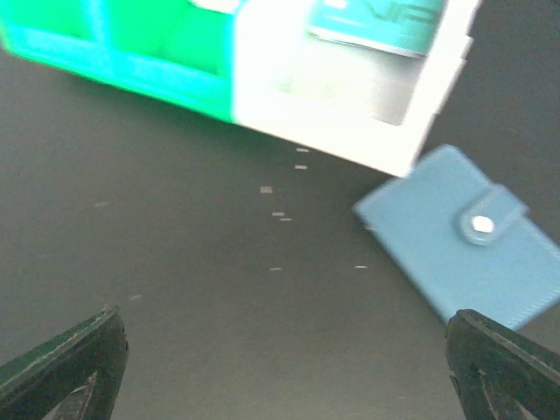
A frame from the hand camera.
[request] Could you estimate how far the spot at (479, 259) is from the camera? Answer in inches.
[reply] The depth is 7.8 inches.
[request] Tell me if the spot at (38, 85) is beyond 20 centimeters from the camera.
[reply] Yes.
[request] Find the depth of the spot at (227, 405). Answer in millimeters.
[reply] 217 millimeters from the camera.
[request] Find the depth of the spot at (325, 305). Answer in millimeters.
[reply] Roughly 223 millimeters from the viewpoint.
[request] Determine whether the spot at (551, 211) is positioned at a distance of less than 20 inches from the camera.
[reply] Yes.
